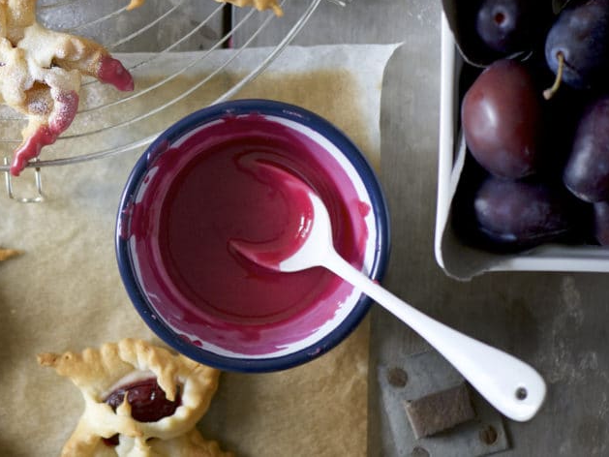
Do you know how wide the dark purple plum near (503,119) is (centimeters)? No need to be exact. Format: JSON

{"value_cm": 3}

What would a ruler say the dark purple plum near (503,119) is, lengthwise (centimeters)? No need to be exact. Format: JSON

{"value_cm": 5}

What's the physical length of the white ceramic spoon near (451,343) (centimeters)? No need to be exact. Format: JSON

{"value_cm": 15}

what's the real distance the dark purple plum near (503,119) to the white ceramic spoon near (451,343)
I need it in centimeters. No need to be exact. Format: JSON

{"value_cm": 10}

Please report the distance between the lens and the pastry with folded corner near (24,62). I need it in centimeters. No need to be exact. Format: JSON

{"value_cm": 65}

